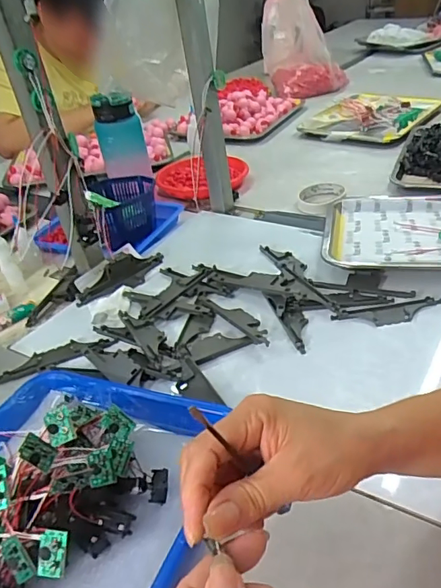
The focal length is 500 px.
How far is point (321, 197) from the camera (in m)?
0.850
